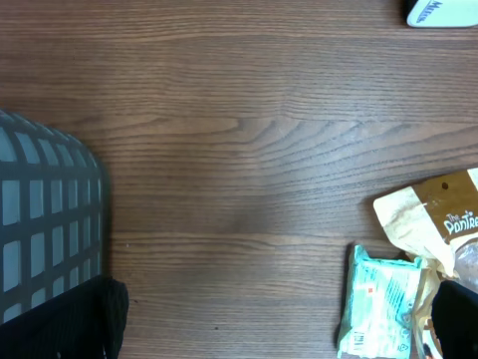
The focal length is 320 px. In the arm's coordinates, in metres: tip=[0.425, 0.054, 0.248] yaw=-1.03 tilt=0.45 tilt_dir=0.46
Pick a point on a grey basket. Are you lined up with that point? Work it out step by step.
Grey basket: pixel (32, 179)
Going straight down, the gripper lands at: (265, 210)
Error right in the picture ≈ -0.146 m
Error up in the picture ≈ 0.033 m
Picture right, in the arm's axes = (cos(yaw), sin(yaw)) = (cos(-1.03), sin(-1.03)) = (0.515, -0.857)
Picture up, in the arm's axes = (-sin(yaw), cos(yaw)) = (0.857, 0.515)
Move = error right × picture right + error up × picture up = -0.146 × (0.515, -0.857) + 0.033 × (0.857, 0.515) = (-0.047, 0.142) m
Goal = tip + move = (0.425, 0.054) + (-0.047, 0.142) = (0.378, 0.196) m
Length of the move = √((-0.047)² + 0.142²) = 0.150 m
Lined up (within 0.02 m)? 0.150 ≥ 0.02, so no
